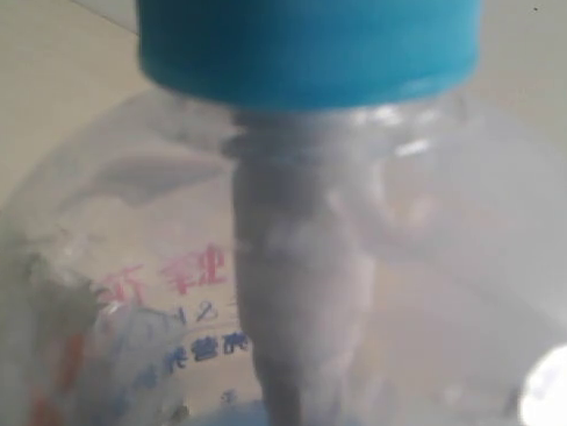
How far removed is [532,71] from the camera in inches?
17.64

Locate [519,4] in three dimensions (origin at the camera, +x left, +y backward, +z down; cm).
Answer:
(-17.6, -42.8, -15.5)

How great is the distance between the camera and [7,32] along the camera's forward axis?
45.0 cm

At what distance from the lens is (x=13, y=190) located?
32.0cm

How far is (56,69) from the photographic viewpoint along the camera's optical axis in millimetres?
434

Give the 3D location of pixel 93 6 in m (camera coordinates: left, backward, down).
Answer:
(0.175, -0.536, -0.190)

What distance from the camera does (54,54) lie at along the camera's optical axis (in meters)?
0.45

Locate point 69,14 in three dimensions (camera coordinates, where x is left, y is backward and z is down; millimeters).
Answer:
(189, -513, -175)

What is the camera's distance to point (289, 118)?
0.59 metres

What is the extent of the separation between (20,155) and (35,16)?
200 mm

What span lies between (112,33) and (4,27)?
0.09 m

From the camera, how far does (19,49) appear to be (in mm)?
437

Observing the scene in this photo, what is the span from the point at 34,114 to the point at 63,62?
8.4 centimetres

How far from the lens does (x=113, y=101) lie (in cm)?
42.6

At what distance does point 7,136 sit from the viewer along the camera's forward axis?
0.35 meters
